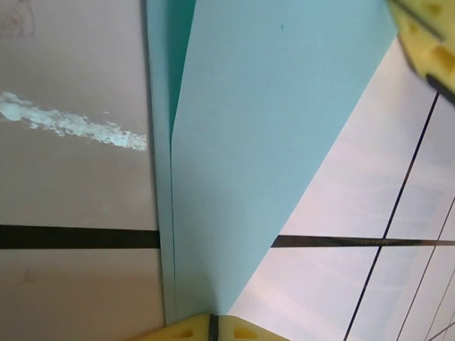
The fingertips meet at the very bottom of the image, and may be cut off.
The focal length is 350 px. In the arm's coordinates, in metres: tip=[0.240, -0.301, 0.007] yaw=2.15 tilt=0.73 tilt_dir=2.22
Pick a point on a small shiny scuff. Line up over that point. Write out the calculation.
Small shiny scuff: pixel (15, 109)
Spot straight below the gripper: (207, 328)
Gap right in the image ≈ -0.035 m
Gap up in the image ≈ 0.061 m
Image right, in the arm's axes = (cos(yaw), sin(yaw)) = (cos(2.15), sin(2.15)) = (-0.547, 0.837)
Image up, in the arm's axes = (-sin(yaw), cos(yaw)) = (-0.837, -0.547)
Move = gap right × image right + gap up × image up = -0.035 × (-0.547, 0.837) + 0.061 × (-0.837, -0.547) = (-0.032, -0.063) m
Target = tip + move = (0.240, -0.301) + (-0.032, -0.063) = (0.208, -0.364) m
Length of the move = √((-0.032)² + (-0.063)²) = 0.071 m
Lined up before moving (within 0.02 m)? 0.071 ≥ 0.02, so no
